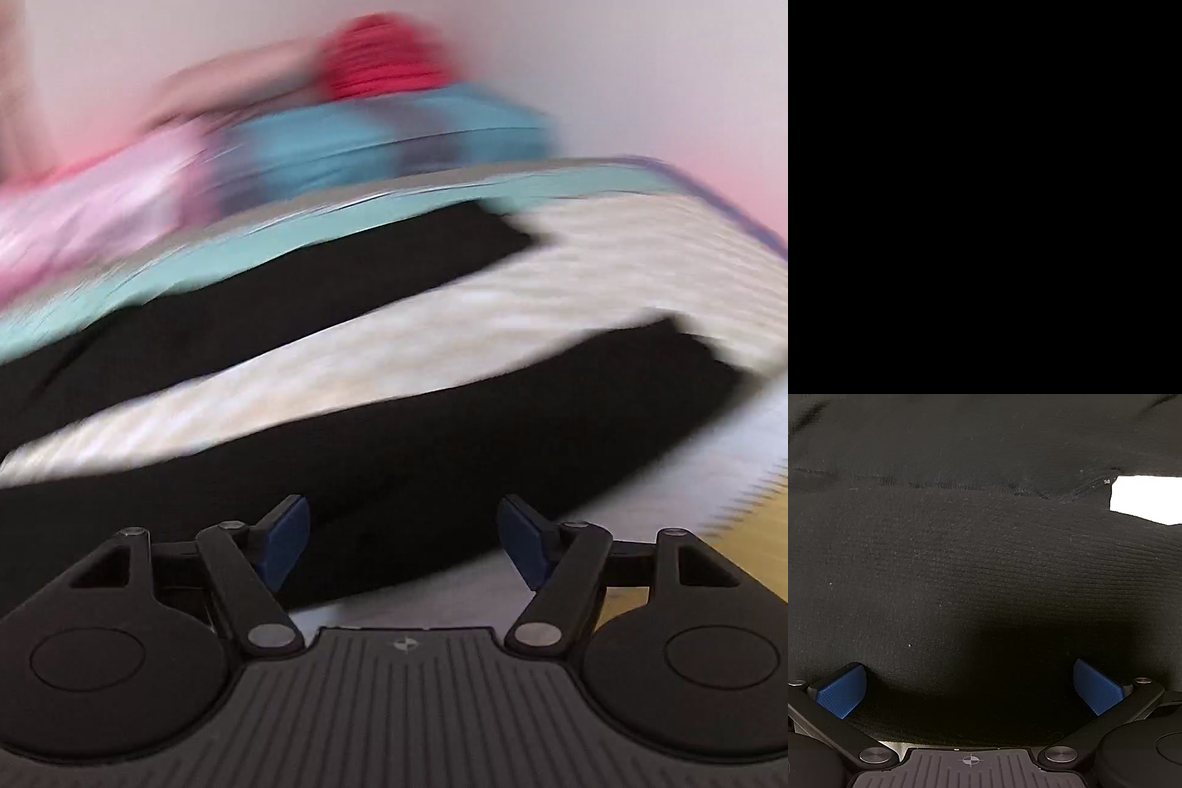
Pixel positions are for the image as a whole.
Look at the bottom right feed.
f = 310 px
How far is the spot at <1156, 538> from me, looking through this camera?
It's 13.4 centimeters away.
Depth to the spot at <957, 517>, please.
Close to 14.2 centimeters.
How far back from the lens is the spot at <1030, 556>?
Approximately 13.2 centimeters.
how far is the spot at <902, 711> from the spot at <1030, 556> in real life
Roughly 8.6 centimeters in a straight line.
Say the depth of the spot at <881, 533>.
The depth is 13.9 centimeters.
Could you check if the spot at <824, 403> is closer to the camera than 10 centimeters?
no
